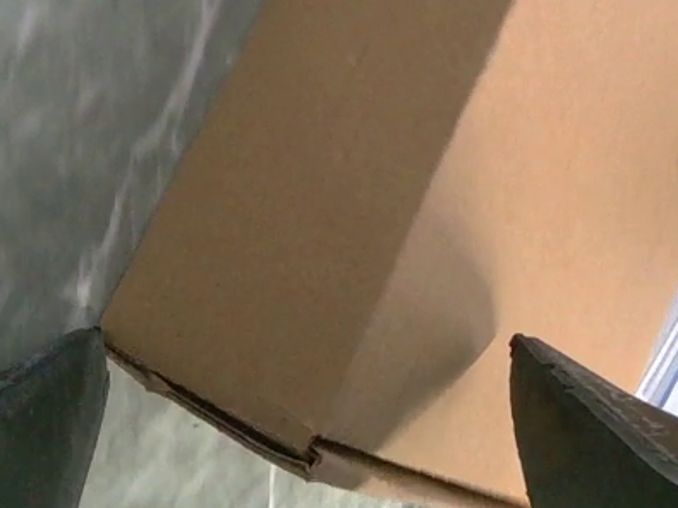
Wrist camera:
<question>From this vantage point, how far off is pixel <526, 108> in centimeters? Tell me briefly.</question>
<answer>Measured from the camera, pixel <526, 108> is 14.7 cm away.</answer>
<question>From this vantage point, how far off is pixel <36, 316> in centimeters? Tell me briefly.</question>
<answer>Measured from the camera, pixel <36, 316> is 14.1 cm away.</answer>
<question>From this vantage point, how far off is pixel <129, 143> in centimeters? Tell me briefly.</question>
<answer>Measured from the camera, pixel <129, 143> is 14.7 cm away.</answer>
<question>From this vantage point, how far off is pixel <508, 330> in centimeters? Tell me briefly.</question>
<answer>Measured from the camera, pixel <508, 330> is 16.4 cm away.</answer>
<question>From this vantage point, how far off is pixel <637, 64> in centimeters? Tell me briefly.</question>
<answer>Measured from the camera, pixel <637, 64> is 18.4 cm away.</answer>
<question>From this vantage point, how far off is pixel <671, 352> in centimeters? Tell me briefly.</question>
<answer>Measured from the camera, pixel <671, 352> is 61.5 cm away.</answer>
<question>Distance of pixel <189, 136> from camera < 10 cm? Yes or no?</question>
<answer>no</answer>
